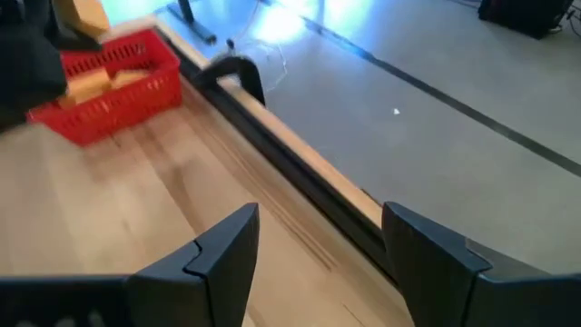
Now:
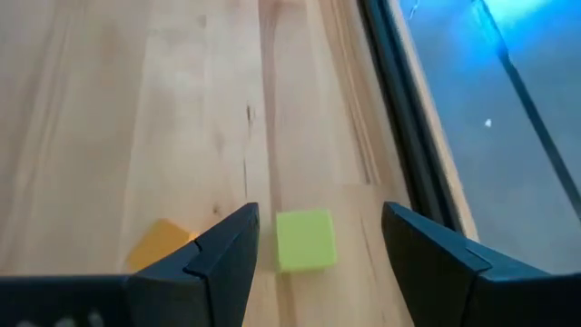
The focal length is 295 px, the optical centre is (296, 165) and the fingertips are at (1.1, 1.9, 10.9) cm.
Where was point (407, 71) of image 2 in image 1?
[294, 156]
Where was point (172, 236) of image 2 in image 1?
out of view
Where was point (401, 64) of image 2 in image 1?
[288, 155]
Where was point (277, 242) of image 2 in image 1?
out of view
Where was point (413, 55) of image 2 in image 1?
[293, 138]
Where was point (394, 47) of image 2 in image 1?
[277, 147]
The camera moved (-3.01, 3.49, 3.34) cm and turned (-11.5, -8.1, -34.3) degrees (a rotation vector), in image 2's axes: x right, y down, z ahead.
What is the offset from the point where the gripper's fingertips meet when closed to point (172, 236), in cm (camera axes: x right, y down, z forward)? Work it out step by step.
Match in image 1: out of view, so can't triangulate
Depth by eye ~ 15.4 cm
Right of the camera = (x - centre x) * depth / focal length = (172 - 296) * 15.4 / 295 = -6.5 cm
Down from the camera = (y - centre y) * depth / focal length = (236 - 165) * 15.4 / 295 = 3.7 cm
From the fingertips = (right, down, depth) - fingertips = (-6.5, 3.7, 15.4) - (1.1, 1.9, 10.9) = (-7.6, 1.8, 4.5) cm
Between the fingers? no
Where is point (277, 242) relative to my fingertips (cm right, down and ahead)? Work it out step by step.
Match in image 1: out of view, so can't triangulate
Depth by eye ~ 15.5 cm
Right of the camera = (x - centre x) * depth / focal length = (277 - 296) * 15.5 / 295 = -1.0 cm
Down from the camera = (y - centre y) * depth / focal length = (242 - 165) * 15.5 / 295 = 4.0 cm
From the fingertips = (right, down, depth) - fingertips = (-1.0, 4.0, 15.5) - (1.1, 1.9, 10.9) = (-2.1, 2.1, 4.6) cm
Between the fingers? no
